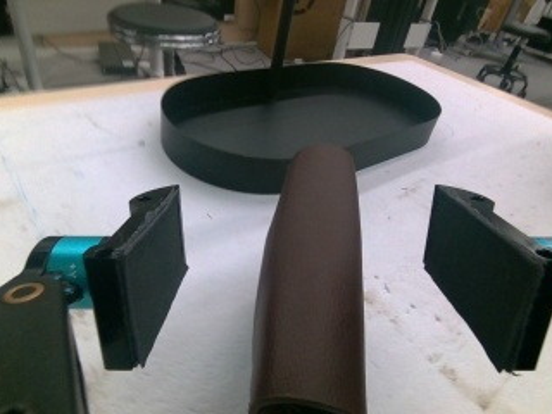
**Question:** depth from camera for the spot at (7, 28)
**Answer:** 1.99 meters

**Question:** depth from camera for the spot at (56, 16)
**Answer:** 1.50 meters

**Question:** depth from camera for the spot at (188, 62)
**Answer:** 2.28 meters

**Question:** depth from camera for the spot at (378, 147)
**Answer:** 0.31 meters

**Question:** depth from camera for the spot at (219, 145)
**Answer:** 0.31 meters

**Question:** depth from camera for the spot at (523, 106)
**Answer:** 0.53 meters

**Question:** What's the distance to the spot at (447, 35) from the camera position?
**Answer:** 3.58 meters

